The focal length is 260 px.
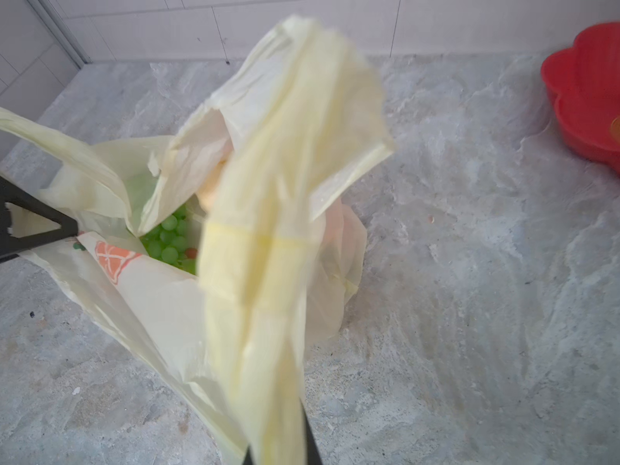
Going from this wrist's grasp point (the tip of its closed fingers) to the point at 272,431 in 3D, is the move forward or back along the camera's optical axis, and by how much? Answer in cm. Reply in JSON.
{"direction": "back", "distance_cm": 2.5}

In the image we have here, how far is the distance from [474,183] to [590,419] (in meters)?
0.231

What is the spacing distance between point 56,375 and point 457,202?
0.515 meters

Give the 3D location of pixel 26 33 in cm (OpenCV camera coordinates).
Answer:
(-63.8, -41.8, 54.3)

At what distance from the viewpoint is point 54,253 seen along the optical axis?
224 mm

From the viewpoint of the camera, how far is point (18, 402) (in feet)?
0.850

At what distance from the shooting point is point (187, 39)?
55.7 cm

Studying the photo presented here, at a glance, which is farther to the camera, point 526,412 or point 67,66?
point 67,66

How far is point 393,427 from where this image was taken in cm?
23.3

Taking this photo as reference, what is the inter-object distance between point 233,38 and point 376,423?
648mm

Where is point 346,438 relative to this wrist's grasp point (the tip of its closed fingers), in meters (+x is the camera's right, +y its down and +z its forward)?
(0.041, 0.117, 0.138)

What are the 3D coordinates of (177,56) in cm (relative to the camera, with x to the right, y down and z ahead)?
(-30.8, -37.7, 59.0)

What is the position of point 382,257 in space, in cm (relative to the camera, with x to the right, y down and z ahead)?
(8.2, 2.8, 31.1)

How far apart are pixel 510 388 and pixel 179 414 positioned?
31.1cm

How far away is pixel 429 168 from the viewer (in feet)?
1.198

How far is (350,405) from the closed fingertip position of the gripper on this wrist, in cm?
18.5

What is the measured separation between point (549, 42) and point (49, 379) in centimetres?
81.9

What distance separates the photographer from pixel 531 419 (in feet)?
0.761

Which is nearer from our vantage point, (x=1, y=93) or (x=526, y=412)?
(x=526, y=412)

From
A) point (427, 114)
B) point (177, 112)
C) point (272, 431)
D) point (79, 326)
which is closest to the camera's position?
point (272, 431)

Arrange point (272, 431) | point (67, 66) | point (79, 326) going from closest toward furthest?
1. point (272, 431)
2. point (79, 326)
3. point (67, 66)

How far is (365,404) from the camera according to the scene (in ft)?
0.796

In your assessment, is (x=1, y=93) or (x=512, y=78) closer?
(x=512, y=78)

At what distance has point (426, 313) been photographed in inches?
10.95

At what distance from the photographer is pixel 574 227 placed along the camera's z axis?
1.020 feet

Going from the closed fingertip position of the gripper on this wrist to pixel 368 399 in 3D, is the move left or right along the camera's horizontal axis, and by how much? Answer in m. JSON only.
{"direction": "right", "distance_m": 0.063}

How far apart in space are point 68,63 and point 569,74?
987 mm
